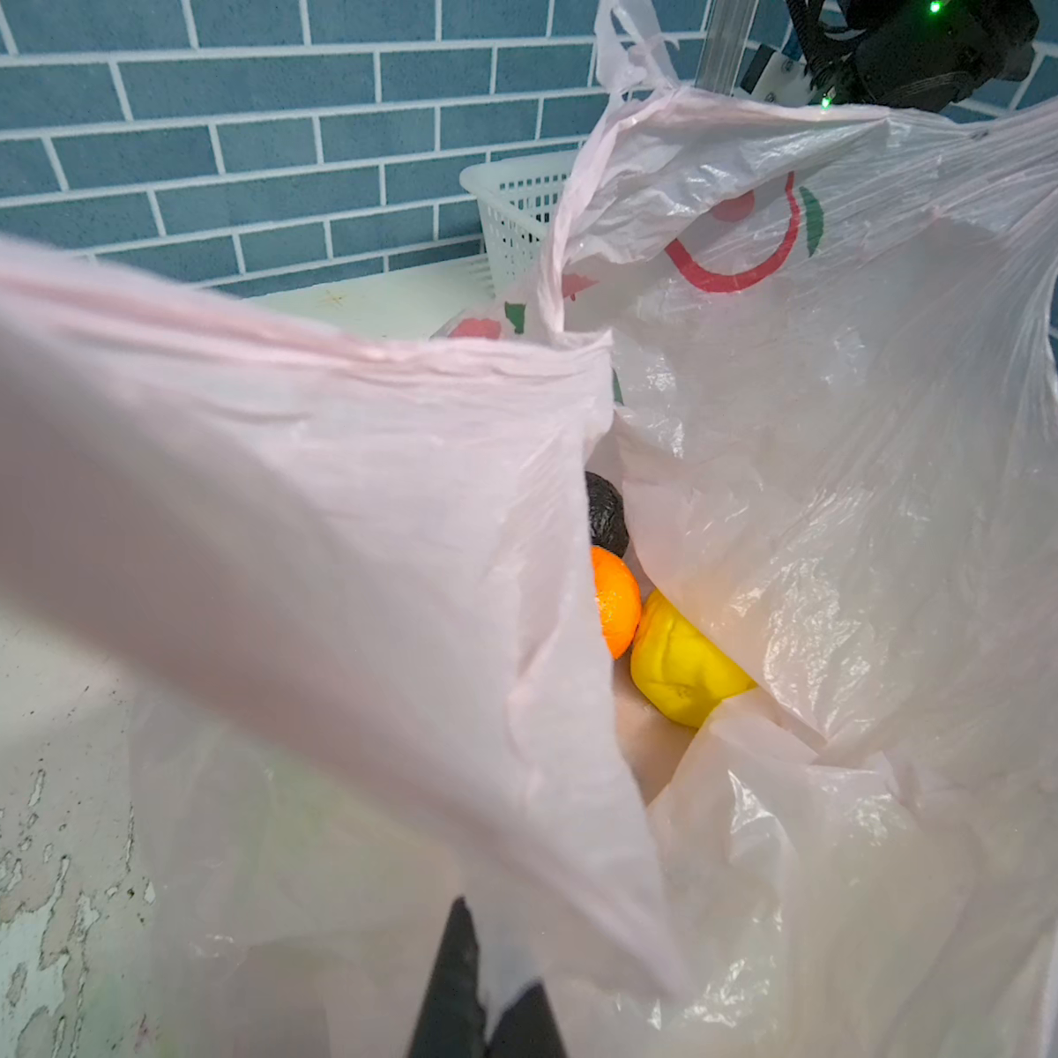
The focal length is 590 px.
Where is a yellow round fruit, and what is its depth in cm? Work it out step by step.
Pixel: (687, 677)
Endpoints: (647, 698), (705, 637)
Span in the image = sqrt((705 - 647)^2 + (698 - 637)^2) = 84 px
Real span ≈ 4.0 cm
Depth = focal length * real span / span in the image = 590 * 4.0 / 84 = 28.1 cm
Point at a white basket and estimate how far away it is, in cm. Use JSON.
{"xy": [516, 185], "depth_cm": 56.6}
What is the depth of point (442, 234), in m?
0.682
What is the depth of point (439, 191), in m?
0.651
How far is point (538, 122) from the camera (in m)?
0.662
